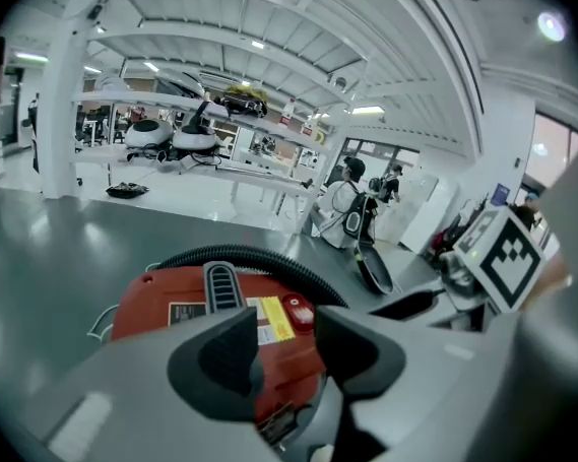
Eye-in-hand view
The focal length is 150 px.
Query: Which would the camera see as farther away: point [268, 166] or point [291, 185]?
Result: point [268, 166]
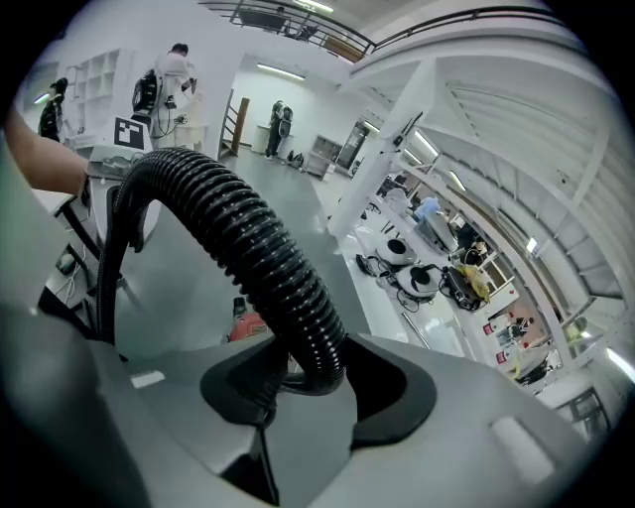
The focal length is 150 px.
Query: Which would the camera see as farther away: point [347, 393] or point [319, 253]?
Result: point [319, 253]
